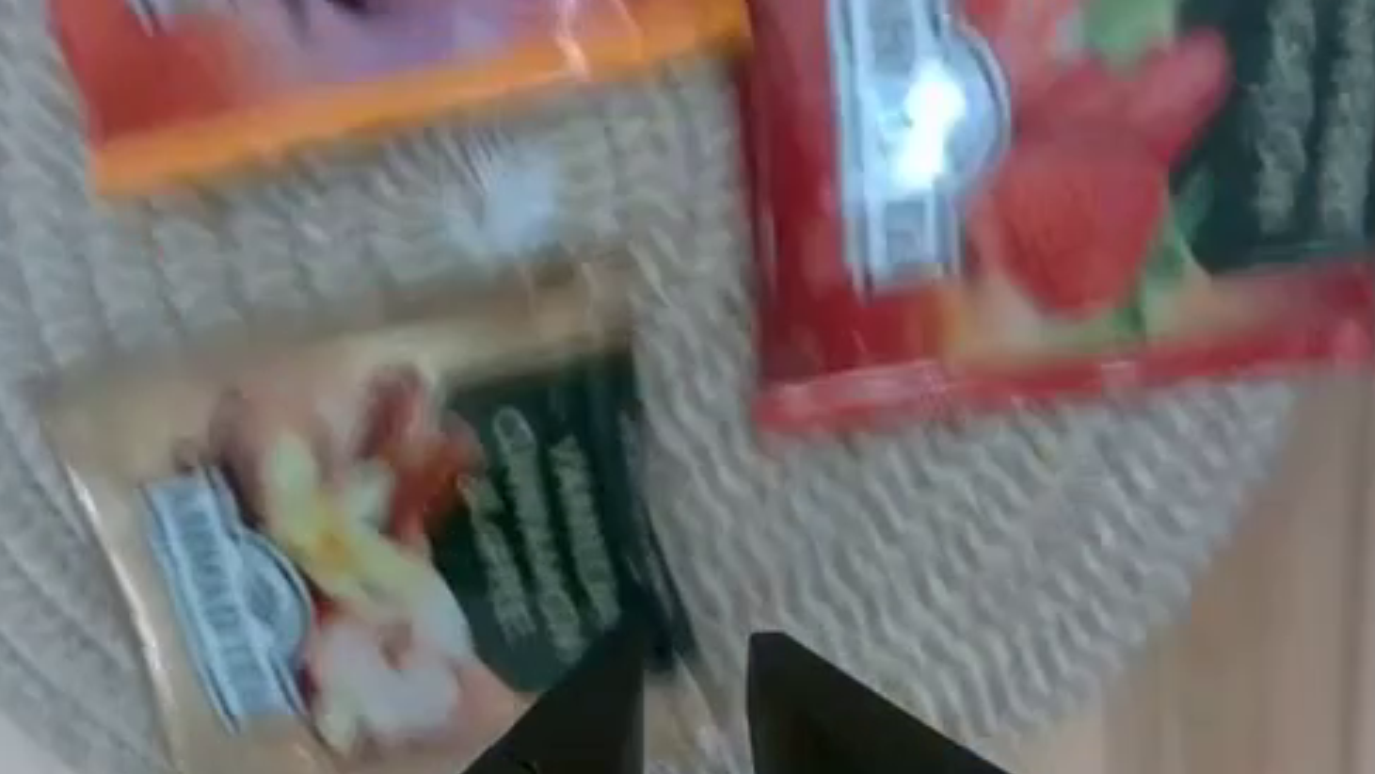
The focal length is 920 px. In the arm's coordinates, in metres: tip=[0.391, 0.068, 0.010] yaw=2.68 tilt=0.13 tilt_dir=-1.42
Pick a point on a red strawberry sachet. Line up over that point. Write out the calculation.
Red strawberry sachet: pixel (1071, 170)
Going straight down, the gripper lands at: (695, 620)
Gap right in the picture ≈ 0.039 m
Gap up in the picture ≈ 0.055 m
Picture right, in the arm's axes = (cos(yaw), sin(yaw)) = (cos(2.68), sin(2.68)) = (-0.895, 0.445)
Picture up, in the arm's axes = (-sin(yaw), cos(yaw)) = (-0.445, -0.895)
Move = gap right × picture right + gap up × picture up = 0.039 × (-0.895, 0.445) + 0.055 × (-0.445, -0.895) = (-0.059, -0.032) m
Target = tip + move = (0.391, 0.068) + (-0.059, -0.032) = (0.332, 0.036) m
Distance to move = √((-0.059)² + (-0.032)²) = 0.067 m
Lined up before moving (within 0.02 m)? 0.067 ≥ 0.02, so no
